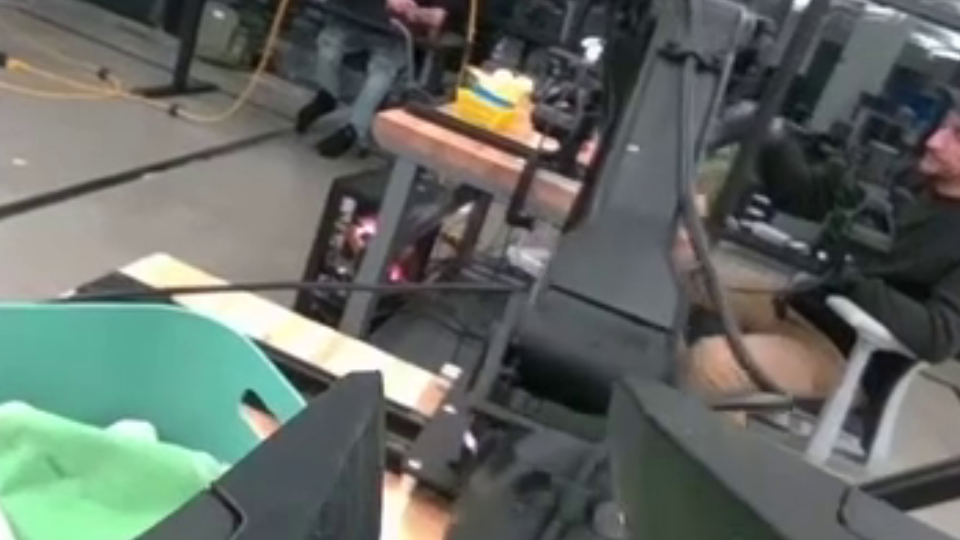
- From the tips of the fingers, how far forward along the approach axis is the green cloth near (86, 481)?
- Around 29.3 centimetres.
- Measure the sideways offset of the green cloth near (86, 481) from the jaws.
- 18.6 centimetres to the left.
